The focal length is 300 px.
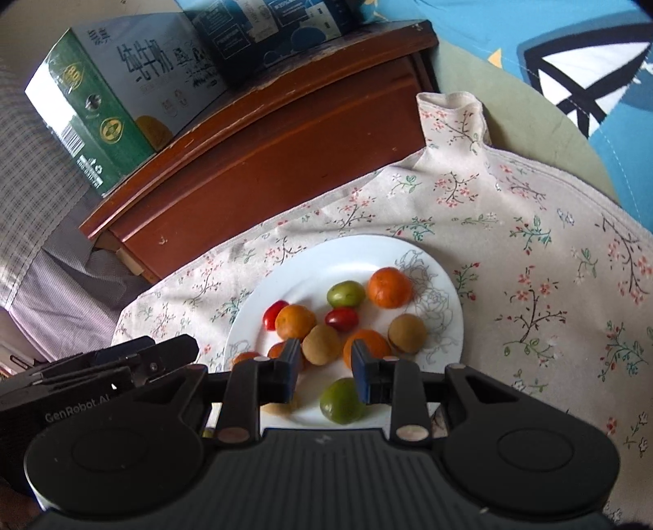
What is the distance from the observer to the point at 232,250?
373mm

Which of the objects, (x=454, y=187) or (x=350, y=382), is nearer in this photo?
(x=350, y=382)

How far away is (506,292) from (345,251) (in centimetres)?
14.9

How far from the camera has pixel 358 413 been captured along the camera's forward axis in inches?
7.00

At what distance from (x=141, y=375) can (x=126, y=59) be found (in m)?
0.343

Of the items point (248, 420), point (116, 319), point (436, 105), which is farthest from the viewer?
point (116, 319)

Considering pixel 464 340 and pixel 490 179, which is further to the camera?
pixel 490 179

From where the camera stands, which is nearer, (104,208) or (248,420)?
(248,420)

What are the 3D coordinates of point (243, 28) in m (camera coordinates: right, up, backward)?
(-0.131, 0.409, -0.370)

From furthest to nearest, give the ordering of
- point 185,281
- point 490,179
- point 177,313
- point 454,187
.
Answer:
1. point 185,281
2. point 177,313
3. point 454,187
4. point 490,179

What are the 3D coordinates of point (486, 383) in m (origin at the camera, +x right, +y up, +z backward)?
(0.047, -0.031, -0.074)

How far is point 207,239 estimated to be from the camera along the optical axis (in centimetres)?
37.9

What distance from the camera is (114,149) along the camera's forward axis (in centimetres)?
25.7

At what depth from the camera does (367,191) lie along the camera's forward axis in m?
0.342

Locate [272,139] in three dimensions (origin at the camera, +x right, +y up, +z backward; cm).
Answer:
(-5.3, 14.3, -29.8)

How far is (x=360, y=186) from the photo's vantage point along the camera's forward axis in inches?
13.73

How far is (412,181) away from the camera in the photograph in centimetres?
30.7

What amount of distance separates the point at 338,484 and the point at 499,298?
0.203 meters

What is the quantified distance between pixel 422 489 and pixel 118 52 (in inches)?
16.58

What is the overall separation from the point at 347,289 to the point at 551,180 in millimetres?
171

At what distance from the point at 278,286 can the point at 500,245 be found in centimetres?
20.8

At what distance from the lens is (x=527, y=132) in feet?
0.550

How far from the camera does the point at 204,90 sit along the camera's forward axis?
39.4 centimetres
